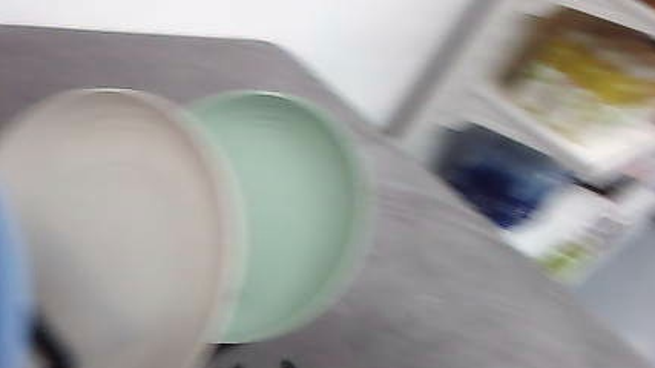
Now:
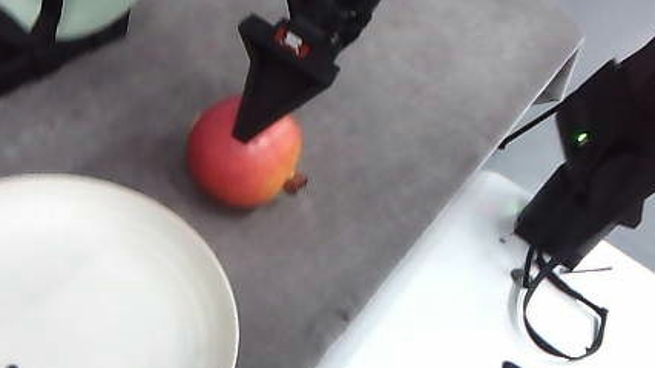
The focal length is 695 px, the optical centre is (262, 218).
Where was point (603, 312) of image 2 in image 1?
out of view
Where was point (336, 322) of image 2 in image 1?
out of view
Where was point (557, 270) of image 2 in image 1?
out of view
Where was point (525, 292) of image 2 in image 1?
out of view
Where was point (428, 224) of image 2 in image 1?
out of view
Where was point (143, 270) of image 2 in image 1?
out of view
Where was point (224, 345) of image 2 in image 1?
out of view
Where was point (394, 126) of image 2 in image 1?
out of view
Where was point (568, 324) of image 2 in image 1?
out of view
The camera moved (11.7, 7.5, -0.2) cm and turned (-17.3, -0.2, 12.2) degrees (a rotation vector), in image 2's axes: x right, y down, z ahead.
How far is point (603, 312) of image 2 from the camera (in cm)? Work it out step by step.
In image 1: out of view, so can't triangulate
Depth by eye ≈ 54.1 cm
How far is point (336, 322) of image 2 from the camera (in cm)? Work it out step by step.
In image 1: out of view, so can't triangulate
Depth by eye ≈ 47.2 cm
